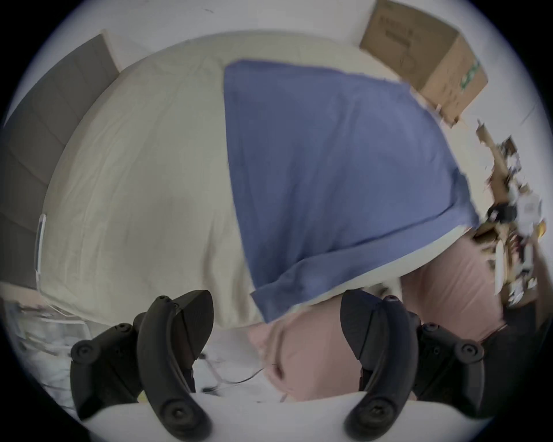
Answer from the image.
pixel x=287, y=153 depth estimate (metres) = 0.195
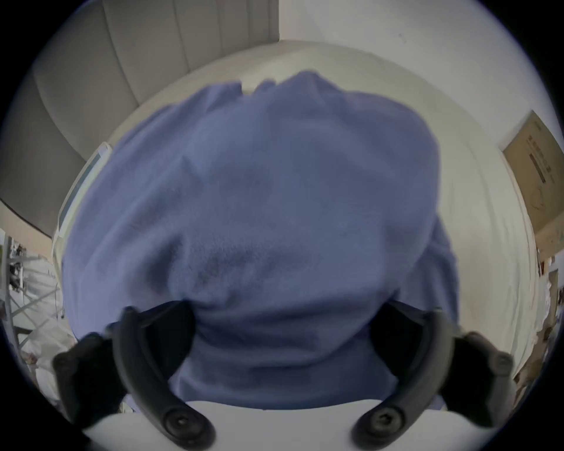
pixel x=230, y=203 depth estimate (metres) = 0.089
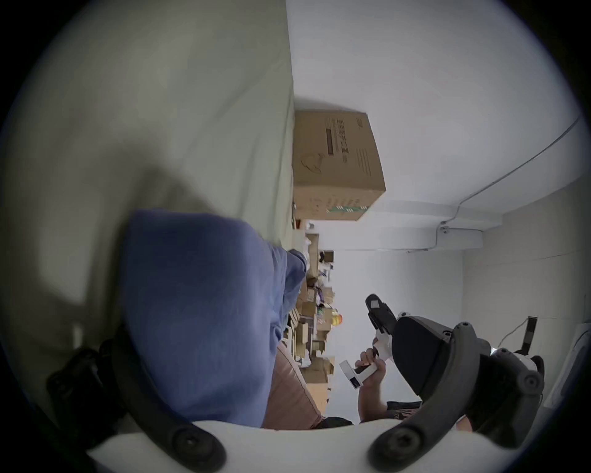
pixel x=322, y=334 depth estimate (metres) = 2.756
